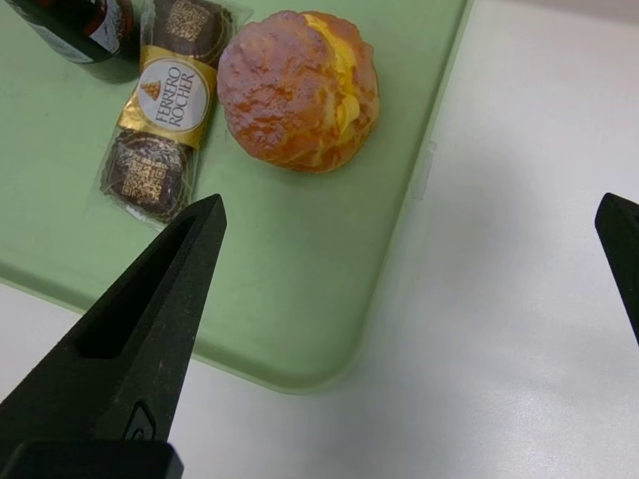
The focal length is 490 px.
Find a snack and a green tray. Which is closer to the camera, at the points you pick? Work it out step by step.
Snack: at (298, 86), depth ≈ 20.5 cm
Green tray: at (0, 116), depth ≈ 29.1 cm
Depths: 20.5 < 29.1
Closer: snack
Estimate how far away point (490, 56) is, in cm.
25.4
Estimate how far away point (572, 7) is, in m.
0.252
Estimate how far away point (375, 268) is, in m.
0.245
